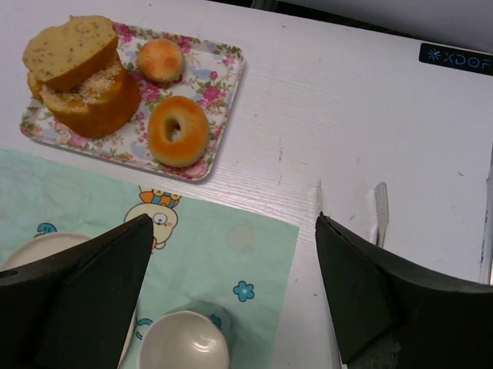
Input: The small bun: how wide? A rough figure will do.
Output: roughly 68 millimetres
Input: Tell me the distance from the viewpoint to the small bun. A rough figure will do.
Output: Close to 420 millimetres.
